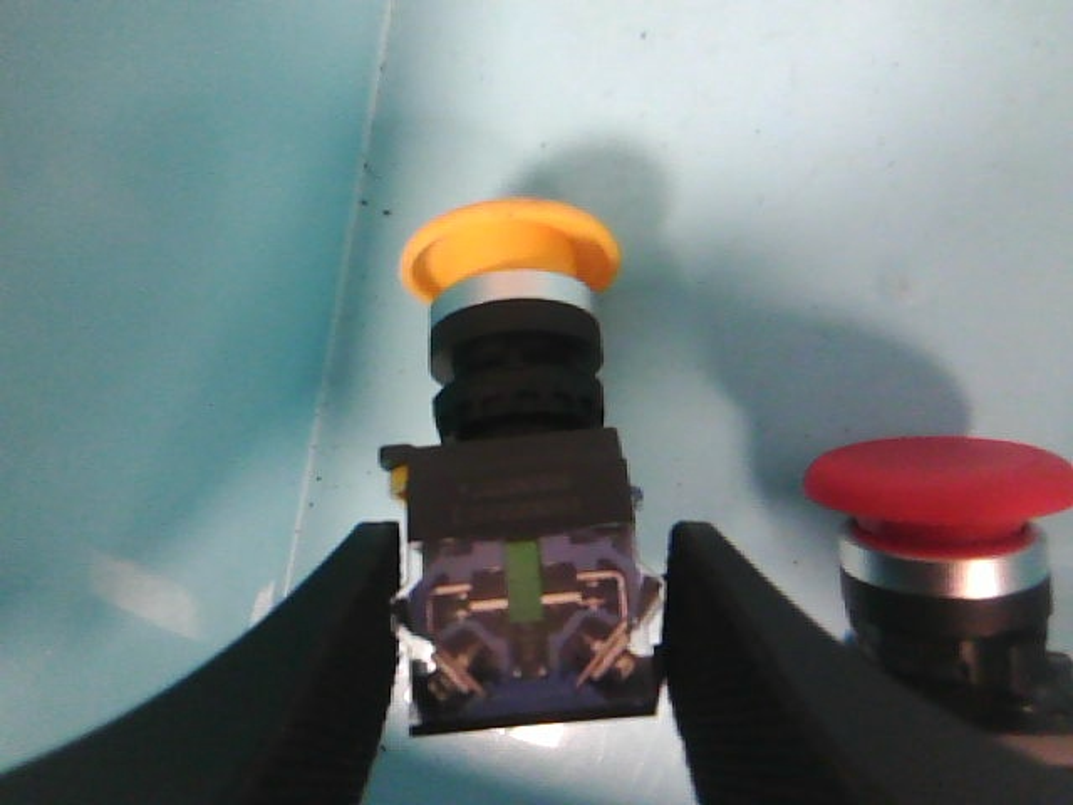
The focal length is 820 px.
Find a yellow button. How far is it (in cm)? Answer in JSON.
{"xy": [503, 238], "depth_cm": 14.6}
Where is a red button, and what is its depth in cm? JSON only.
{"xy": [939, 487], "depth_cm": 11.4}
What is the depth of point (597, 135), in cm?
16.8
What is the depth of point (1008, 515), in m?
0.111
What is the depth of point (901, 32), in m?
0.154
